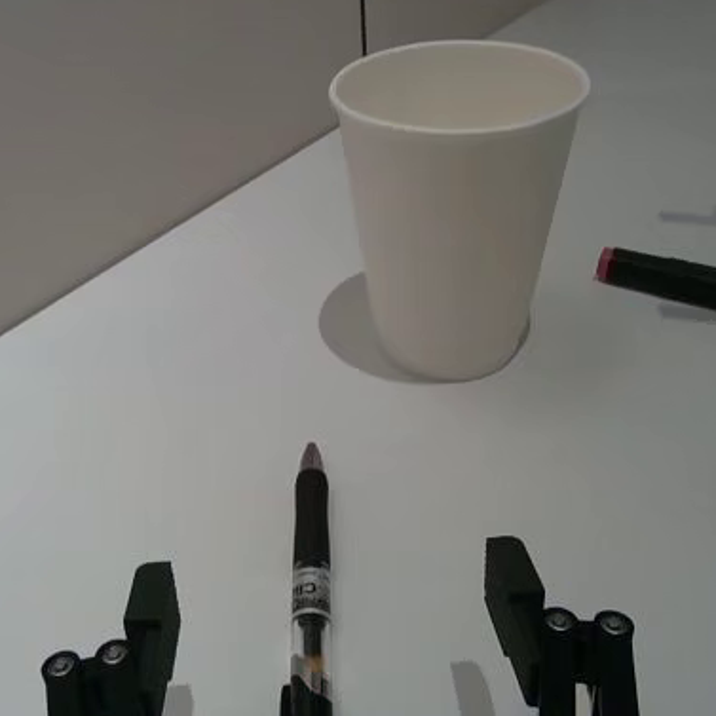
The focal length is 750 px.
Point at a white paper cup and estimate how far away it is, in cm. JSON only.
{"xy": [435, 219], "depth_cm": 24.4}
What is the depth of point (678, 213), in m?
0.387
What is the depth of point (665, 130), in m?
0.468
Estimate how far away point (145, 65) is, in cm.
36.9
